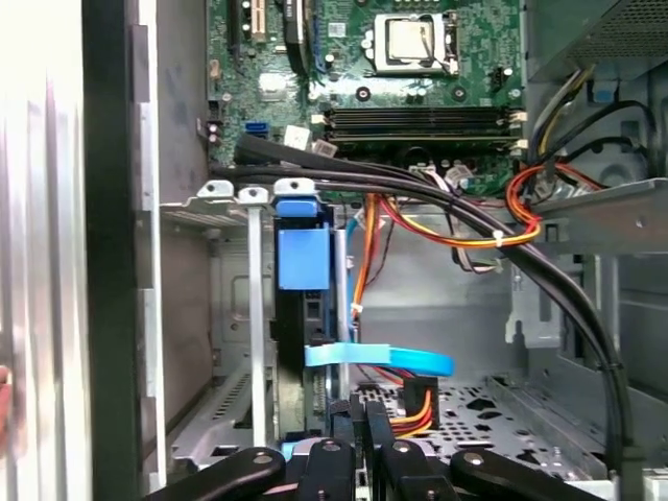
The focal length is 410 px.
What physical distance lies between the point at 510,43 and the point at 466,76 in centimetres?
4.5

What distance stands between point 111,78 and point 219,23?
19.2 centimetres

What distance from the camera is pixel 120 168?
0.16m

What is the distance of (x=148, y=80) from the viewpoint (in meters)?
0.17

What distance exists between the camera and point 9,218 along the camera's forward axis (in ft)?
1.09

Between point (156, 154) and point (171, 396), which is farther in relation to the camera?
point (171, 396)

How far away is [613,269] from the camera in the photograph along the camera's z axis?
221 mm

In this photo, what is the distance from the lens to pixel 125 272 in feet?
0.53

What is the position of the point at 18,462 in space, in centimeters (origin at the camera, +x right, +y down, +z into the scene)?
(-25.8, 16.9, 33.4)

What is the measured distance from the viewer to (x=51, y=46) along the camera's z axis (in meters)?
0.33

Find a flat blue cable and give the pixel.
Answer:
[381, 360]

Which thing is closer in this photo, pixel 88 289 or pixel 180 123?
pixel 88 289

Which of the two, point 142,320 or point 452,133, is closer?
point 142,320

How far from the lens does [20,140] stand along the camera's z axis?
0.33 meters

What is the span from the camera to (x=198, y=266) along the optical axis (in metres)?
0.30

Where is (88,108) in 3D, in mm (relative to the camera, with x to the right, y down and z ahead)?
(-96, -58, 160)

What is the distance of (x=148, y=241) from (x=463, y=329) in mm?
254

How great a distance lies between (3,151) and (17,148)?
0.01 meters
